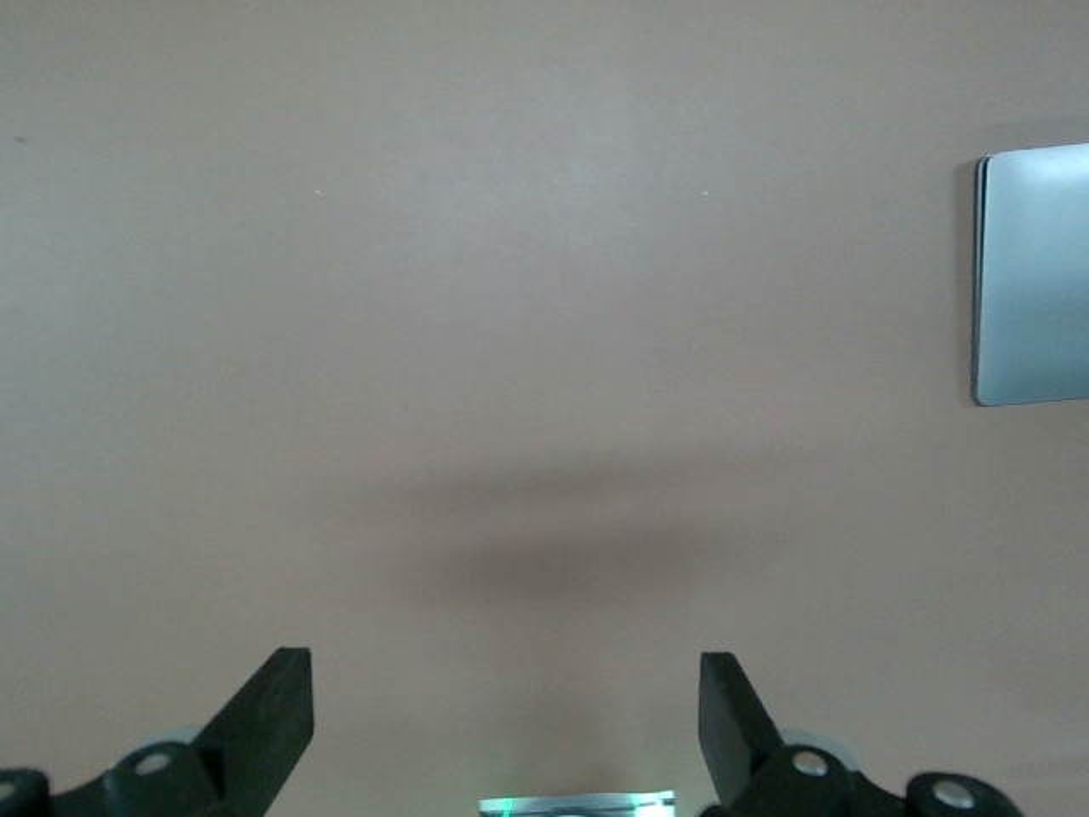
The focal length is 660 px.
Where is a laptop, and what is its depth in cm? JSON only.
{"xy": [1035, 274], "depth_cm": 54.9}
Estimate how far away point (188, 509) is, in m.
0.613
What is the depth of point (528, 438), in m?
0.592
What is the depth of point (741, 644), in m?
0.619
